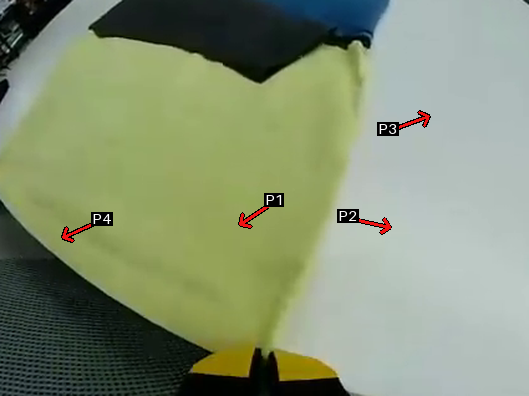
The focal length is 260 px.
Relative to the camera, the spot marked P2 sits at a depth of fourteen centimetres.
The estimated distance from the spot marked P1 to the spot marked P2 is nine centimetres.
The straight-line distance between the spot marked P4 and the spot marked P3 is twenty-nine centimetres.
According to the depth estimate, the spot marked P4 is fifteen centimetres from the camera.
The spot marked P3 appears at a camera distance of sixteen centimetres.
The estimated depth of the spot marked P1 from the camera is fourteen centimetres.
